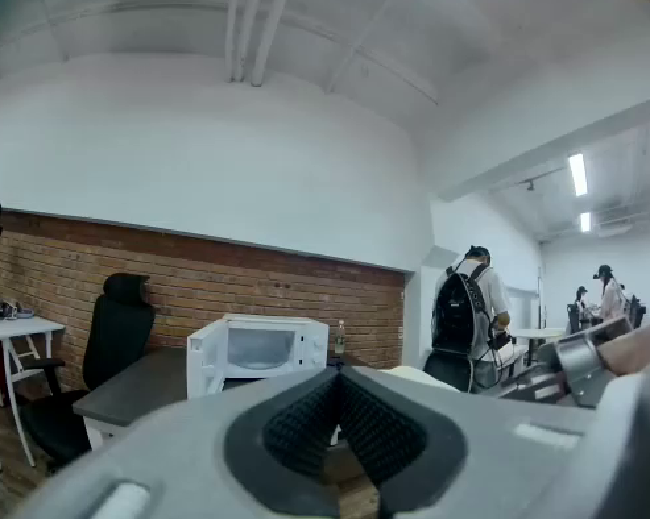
Of pixel (x=347, y=356) and pixel (x=172, y=224), the more remote from the camera is pixel (x=347, y=356).
Along the camera's viewing axis, the microwave at (x=251, y=349) is 978 mm out.
From the lens, pixel (x=284, y=133) is about 1408 mm away.
In the depth comparison of pixel (x=260, y=116) and pixel (x=193, y=125), the closer one is pixel (x=193, y=125).
Comparing pixel (x=186, y=300) with pixel (x=359, y=162), the nearer to the camera is pixel (x=186, y=300).
Between the microwave at (x=251, y=349) and pixel (x=172, y=224), the distance is 854 mm.
Measured point to point, pixel (x=284, y=133) and pixel (x=193, y=125) are 670 mm apart.
